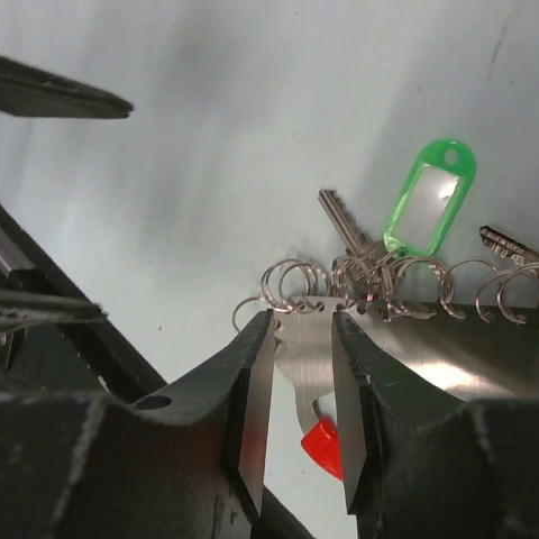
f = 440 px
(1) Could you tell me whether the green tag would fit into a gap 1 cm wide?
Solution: No.
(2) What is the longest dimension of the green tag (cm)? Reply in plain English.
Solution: Estimated 4.5 cm.
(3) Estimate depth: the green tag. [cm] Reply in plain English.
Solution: The green tag sits about 16.5 cm away.
